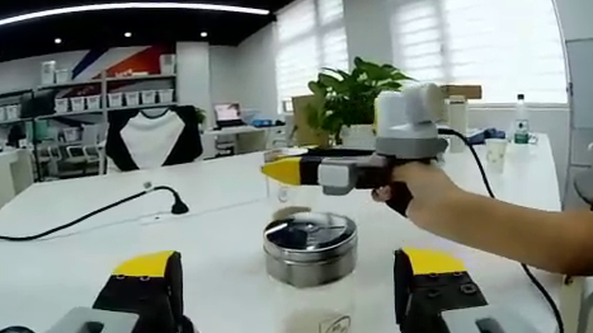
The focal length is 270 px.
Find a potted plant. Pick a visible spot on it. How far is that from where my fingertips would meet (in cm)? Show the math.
Where the fingertips would meet: pixel (285, 238), depth ≈ 12.4 cm
Potted plant: pixel (346, 94), depth ≈ 87.8 cm
Forward = object depth - fingertip depth = 87.8 - 12.4 = 75.4 cm
Right of the fingertips ≈ 19.0 cm
Down from the fingertips ≈ -18.9 cm
Straight-line distance = √(forward² + right² + down²) = √(75.4² + 19.0² + (-18.9)²) = 80.0 cm
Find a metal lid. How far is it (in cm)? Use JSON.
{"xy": [302, 237], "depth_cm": 13.5}
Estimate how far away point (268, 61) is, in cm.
457.9
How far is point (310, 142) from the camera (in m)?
1.112
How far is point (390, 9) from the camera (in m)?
2.443
